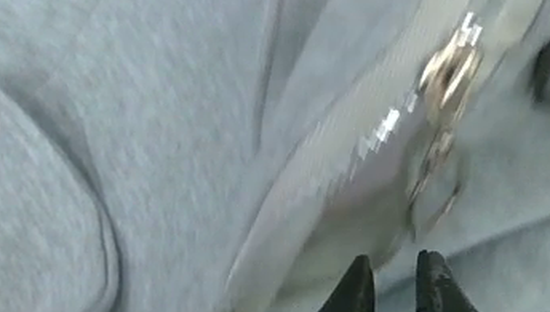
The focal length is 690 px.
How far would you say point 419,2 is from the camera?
0.12m

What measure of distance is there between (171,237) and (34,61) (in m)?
0.09

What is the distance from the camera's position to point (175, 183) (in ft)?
0.89

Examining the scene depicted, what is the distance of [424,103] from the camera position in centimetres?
12.3

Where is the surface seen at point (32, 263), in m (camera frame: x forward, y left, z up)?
(0.263, 0.084, -0.038)

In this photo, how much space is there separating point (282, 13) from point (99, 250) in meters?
0.11

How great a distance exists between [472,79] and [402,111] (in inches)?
0.56

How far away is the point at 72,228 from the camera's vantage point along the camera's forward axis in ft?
0.87

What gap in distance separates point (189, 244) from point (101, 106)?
0.208ft

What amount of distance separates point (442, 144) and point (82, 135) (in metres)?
0.18

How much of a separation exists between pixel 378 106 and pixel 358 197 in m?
0.02

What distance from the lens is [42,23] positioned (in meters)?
0.29

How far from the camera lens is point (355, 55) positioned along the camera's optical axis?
127 mm

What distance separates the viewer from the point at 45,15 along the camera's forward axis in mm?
295

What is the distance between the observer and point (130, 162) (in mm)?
274

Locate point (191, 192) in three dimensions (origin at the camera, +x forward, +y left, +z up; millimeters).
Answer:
(273, 31, -14)

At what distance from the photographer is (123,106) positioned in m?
0.28

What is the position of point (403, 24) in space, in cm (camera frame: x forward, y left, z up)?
(12.0, -2.3, 2.3)
